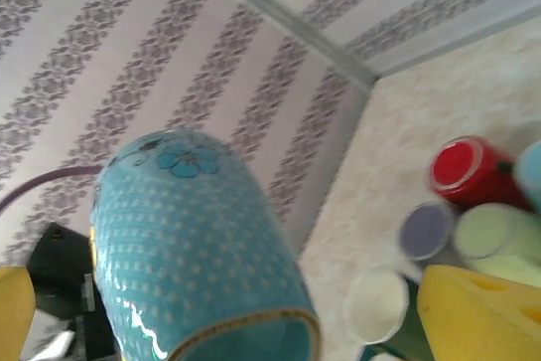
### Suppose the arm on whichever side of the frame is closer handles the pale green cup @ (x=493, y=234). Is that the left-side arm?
no

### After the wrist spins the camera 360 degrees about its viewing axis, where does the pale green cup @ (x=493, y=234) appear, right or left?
right

